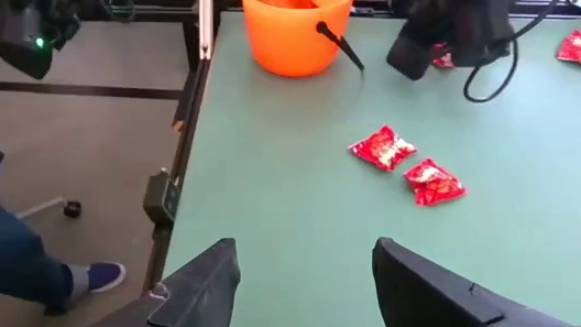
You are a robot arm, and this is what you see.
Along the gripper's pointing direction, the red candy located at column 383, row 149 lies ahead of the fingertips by 41.6 centimetres.
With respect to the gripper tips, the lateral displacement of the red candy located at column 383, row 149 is 14.1 centimetres right.
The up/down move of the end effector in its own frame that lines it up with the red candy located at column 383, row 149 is 5.9 centimetres down.
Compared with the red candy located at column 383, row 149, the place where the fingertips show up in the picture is lower.
